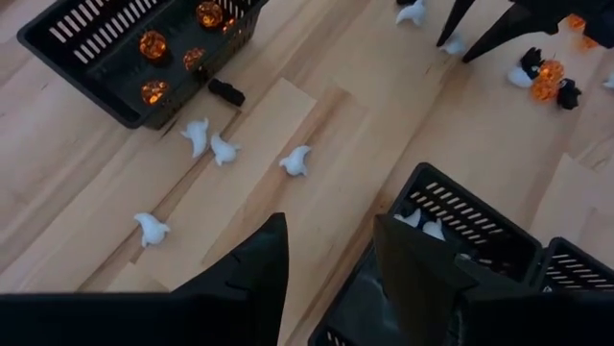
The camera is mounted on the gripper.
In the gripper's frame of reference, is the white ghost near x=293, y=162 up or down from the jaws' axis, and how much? It's 2.5cm down in the gripper's frame.
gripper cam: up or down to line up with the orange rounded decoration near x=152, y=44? Go up.
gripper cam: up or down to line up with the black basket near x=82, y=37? Go up.
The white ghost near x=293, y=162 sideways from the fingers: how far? That's 2.5cm left.
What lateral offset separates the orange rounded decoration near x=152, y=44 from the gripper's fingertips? I'd say 15.0cm left.
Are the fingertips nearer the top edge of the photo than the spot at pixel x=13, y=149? No.
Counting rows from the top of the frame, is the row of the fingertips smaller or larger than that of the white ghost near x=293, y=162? The row number is larger for the fingertips.
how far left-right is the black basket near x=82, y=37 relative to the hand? 19.7cm left or so.
